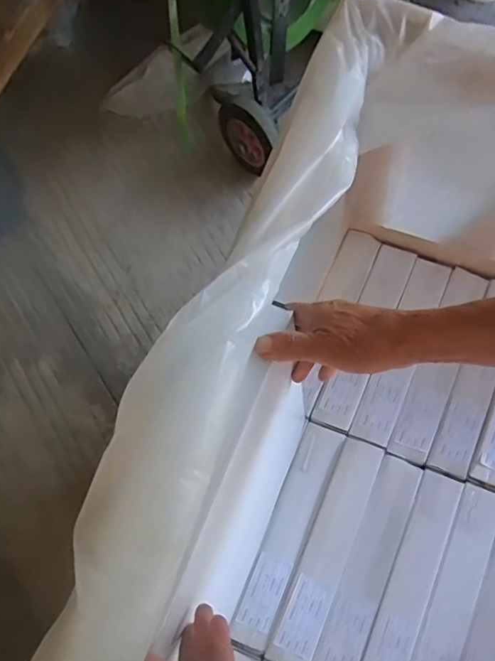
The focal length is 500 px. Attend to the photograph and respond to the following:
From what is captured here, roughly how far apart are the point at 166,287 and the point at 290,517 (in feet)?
2.70

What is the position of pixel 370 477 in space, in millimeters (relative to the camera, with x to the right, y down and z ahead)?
(176, 213, 673)

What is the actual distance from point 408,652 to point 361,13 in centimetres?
72.7

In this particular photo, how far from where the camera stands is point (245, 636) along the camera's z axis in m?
0.59

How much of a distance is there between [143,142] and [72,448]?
2.995ft

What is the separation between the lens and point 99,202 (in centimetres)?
155.7

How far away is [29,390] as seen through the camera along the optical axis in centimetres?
128.4

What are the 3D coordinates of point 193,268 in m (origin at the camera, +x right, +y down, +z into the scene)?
(-0.129, -0.139, 1.357)

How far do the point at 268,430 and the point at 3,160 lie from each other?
1300 millimetres

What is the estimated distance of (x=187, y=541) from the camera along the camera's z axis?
0.34 metres

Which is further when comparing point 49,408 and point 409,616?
point 49,408

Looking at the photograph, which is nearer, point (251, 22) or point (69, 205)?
point (251, 22)

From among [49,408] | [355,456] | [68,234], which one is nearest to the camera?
[355,456]

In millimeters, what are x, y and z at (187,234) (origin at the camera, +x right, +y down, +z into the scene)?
(-148, -229, 1413)

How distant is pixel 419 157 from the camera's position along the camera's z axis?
61.1 centimetres

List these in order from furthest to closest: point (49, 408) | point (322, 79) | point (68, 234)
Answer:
point (68, 234)
point (49, 408)
point (322, 79)

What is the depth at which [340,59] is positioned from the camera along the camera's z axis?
1.739 ft

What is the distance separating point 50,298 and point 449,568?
117.9cm

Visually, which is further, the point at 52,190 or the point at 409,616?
the point at 52,190

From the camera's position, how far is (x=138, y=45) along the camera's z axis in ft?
6.26

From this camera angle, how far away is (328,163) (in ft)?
1.56

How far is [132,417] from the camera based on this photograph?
1.173 feet

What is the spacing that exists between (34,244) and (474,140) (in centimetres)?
126.8
